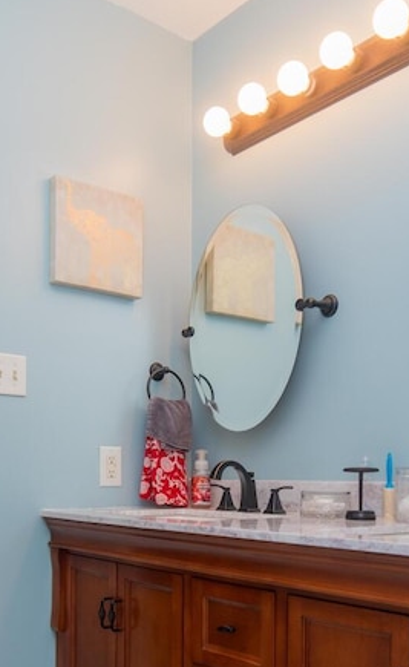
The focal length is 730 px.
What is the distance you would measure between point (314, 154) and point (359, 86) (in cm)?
20

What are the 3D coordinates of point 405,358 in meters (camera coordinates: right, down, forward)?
(0.49, 0.07, 1.81)

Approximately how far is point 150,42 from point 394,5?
3.06 feet

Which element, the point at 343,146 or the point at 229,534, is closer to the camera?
the point at 229,534

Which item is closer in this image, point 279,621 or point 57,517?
point 279,621

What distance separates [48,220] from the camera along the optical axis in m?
2.25

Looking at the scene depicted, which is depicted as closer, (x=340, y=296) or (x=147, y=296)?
(x=340, y=296)

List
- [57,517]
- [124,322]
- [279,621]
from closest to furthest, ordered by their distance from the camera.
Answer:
[279,621] < [57,517] < [124,322]

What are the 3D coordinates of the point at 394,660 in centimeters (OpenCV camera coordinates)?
(30, 51, 106)

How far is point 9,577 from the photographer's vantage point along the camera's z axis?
1962mm

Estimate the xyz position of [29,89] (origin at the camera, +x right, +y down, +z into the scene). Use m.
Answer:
(-0.49, -0.65, 2.30)

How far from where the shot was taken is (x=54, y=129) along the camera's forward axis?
233cm

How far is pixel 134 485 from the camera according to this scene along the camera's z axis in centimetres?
227

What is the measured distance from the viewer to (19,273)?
217cm

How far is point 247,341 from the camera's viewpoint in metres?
2.25

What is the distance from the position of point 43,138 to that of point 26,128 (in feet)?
0.17

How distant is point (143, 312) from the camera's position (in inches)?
95.2

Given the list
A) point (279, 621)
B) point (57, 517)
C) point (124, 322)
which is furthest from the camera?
point (124, 322)

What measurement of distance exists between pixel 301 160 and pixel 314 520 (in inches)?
40.6

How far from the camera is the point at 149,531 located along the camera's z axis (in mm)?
1604

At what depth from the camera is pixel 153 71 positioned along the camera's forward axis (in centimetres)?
263

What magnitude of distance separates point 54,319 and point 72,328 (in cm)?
6

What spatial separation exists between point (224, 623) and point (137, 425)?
1.01 meters
